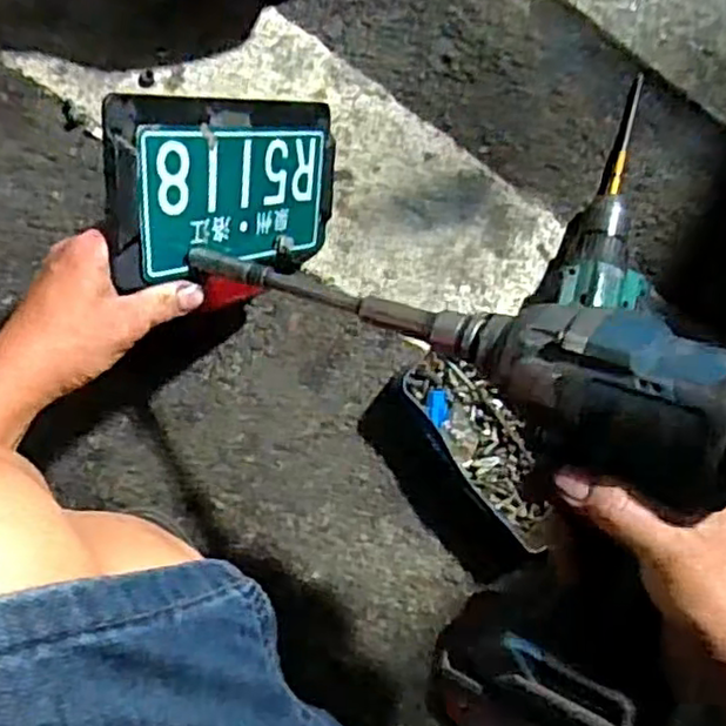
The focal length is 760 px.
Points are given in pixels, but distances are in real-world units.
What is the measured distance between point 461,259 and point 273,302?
15.5 centimetres

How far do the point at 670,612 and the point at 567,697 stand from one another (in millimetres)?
79

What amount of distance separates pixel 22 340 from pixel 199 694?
0.846 feet

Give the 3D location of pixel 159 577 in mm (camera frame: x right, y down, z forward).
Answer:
(-61, 65, 230)

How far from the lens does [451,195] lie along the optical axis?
61.4 cm

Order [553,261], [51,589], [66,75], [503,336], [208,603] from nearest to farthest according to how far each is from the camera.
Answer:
[51,589], [208,603], [503,336], [66,75], [553,261]

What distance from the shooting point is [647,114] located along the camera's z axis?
65.6cm

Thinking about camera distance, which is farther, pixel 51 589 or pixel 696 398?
pixel 696 398

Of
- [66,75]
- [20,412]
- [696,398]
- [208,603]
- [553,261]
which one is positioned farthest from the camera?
[553,261]

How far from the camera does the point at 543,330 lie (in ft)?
1.133

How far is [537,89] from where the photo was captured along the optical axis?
636mm

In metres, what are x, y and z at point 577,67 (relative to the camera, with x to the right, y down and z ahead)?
(0.182, -0.251, 0.647)

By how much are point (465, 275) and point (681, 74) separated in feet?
0.859

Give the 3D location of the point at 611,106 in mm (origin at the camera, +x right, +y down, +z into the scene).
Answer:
(211, -218, 648)

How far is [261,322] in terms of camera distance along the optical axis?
59.3cm

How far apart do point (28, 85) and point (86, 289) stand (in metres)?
0.228

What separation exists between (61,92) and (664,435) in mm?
488

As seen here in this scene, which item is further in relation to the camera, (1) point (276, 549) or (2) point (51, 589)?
(1) point (276, 549)

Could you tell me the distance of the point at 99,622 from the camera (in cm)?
19.8

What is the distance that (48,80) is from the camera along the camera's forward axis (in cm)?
56.6

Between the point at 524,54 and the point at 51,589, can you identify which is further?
the point at 524,54

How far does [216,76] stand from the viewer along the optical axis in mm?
583

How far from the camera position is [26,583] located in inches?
7.27
